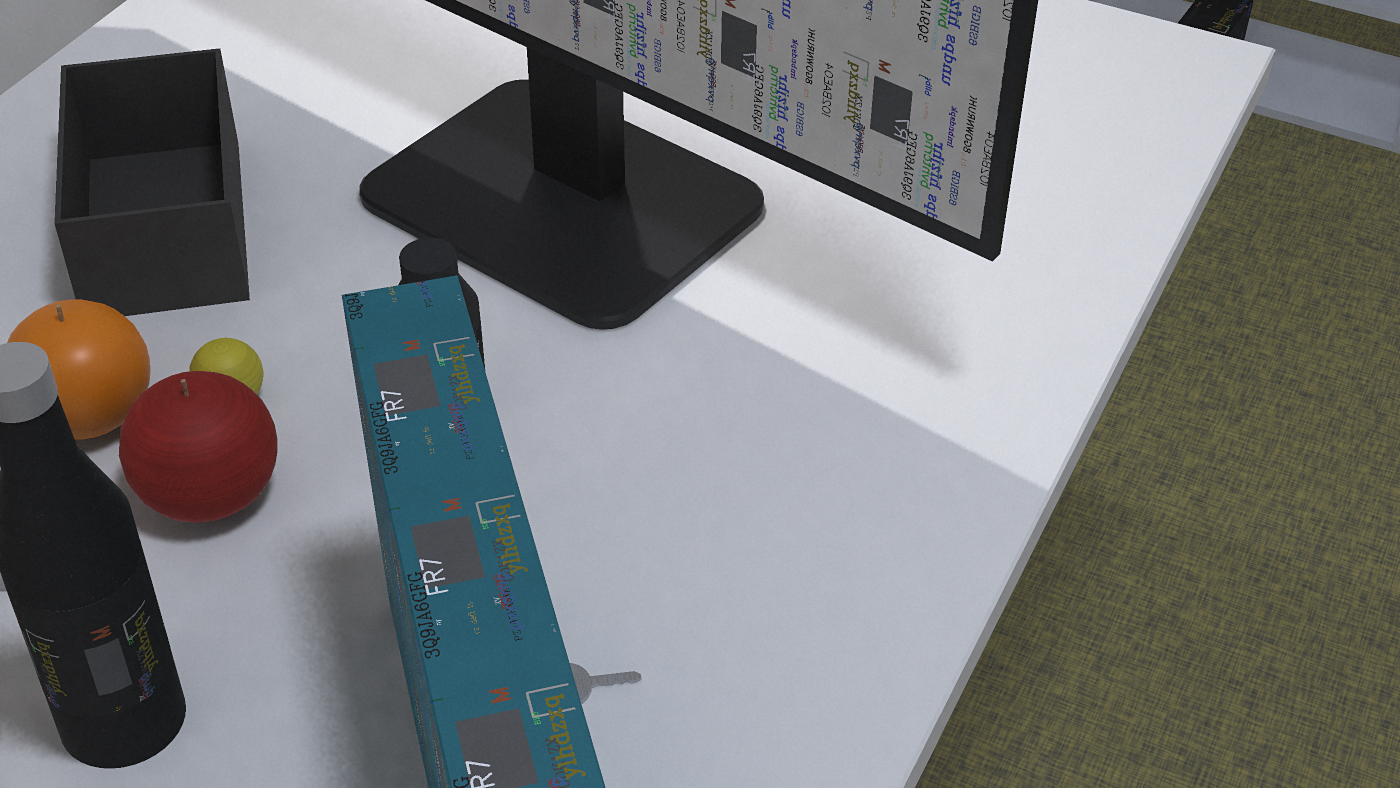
How far is the bottle at (x=79, y=580) from where the picture was taken?
Answer:
Somewhere near 82.6 cm.
How far is the monitor at (x=739, y=76) from where the picture was taken?
Answer:
Somewhere near 106.0 cm.
How far is the bin at (x=149, y=162) from where the picture was taken?
Answer:
Somewhere near 125.3 cm.
How far is the point at (x=29, y=599) from where the picture was taken?
Answer:
Somewhere near 83.2 cm.
How far is the point at (x=1033, y=653) from where the picture was taken?
Answer:
Somewhere near 201.1 cm.
How far is the point at (x=728, y=230) from where the picture was taken?
Answer:
Somewhere near 119.7 cm.
distance from camera to the point at (x=738, y=153)?
Answer:
Maybe 127.1 cm.
What's the depth of the point at (x=159, y=331) in this frame?
Answer:
The camera is 113.9 cm from the point at (x=159, y=331).
